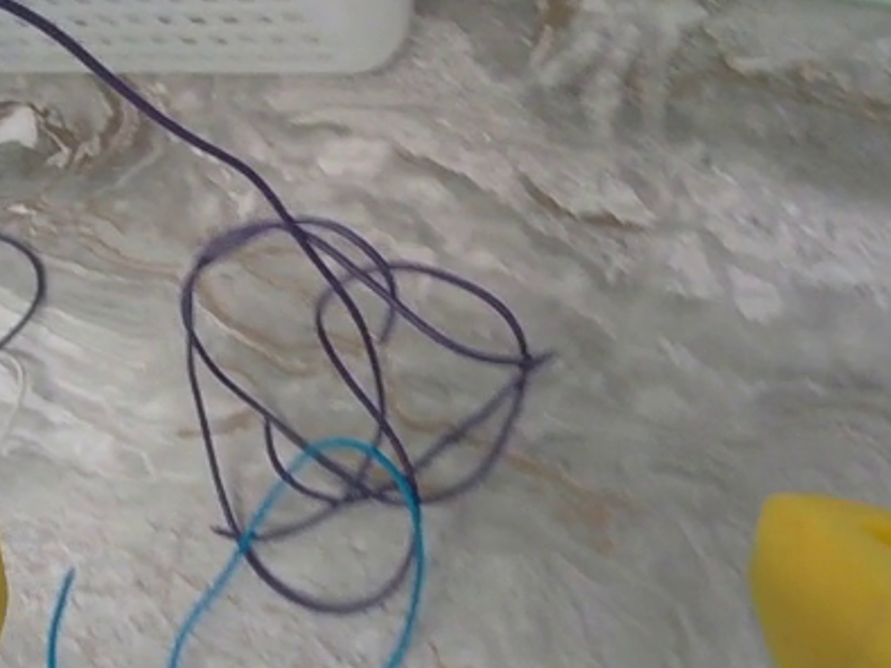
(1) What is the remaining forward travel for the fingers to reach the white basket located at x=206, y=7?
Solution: 182 millimeters more.
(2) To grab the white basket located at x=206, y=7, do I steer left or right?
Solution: The white basket located at x=206, y=7? left.
